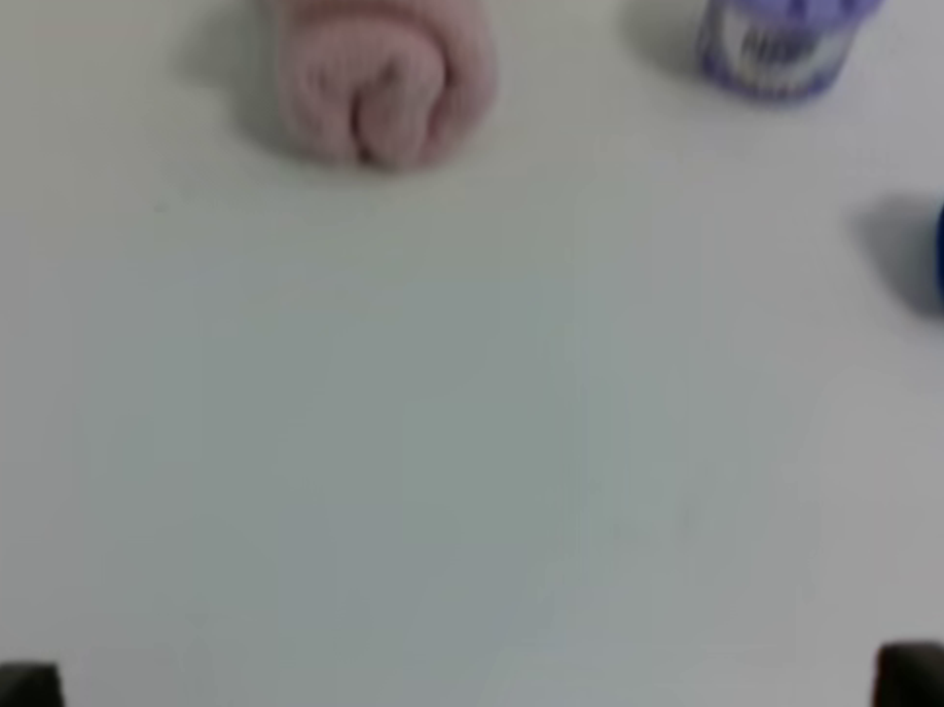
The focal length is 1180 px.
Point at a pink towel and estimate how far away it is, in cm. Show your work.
Position in the image: (388, 71)
Opposite edges: (279, 65), (495, 65)
Apparent size = 495 - 279 = 216 px
Actual size ~ 8.5 cm
Distance from the camera = focal length * actual size / apparent size = 1180 * 8.5 / 216 = 46.4 cm
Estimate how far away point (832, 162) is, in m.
0.511
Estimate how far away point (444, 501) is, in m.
0.404
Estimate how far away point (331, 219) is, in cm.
47.9
